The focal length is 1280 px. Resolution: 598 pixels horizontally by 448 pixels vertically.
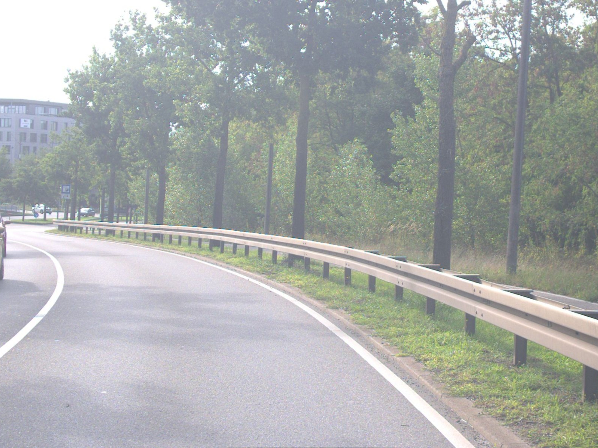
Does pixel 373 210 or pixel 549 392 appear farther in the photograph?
pixel 373 210

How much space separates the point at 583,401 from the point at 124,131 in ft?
184

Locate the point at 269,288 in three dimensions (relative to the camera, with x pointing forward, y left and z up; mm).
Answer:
(22019, 505, -1093)

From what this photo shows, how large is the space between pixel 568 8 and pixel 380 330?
35.2 metres

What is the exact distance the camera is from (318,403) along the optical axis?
9698 millimetres

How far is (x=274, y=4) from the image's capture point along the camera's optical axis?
28.0 meters

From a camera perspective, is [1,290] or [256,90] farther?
[256,90]

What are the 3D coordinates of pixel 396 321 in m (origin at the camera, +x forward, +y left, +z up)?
(15.13, -1.16, -1.14)

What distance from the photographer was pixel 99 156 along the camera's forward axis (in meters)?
74.7

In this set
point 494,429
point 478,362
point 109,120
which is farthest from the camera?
point 109,120

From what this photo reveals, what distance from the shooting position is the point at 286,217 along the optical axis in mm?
59053

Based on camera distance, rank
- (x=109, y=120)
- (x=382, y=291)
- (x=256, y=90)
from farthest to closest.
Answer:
1. (x=109, y=120)
2. (x=256, y=90)
3. (x=382, y=291)

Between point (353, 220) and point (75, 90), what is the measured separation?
20290mm

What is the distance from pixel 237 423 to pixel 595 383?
98.9 inches

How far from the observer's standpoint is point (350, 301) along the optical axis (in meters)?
17.7

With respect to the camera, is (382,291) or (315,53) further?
(315,53)

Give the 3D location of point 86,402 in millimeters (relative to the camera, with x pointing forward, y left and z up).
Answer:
(9854, 1636, -1366)

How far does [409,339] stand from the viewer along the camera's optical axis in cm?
1300

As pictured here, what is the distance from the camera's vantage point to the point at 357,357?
12.5 meters

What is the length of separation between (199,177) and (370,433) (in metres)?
62.0

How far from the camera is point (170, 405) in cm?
968

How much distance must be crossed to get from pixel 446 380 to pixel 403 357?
1.63 metres

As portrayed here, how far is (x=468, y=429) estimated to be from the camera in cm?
850
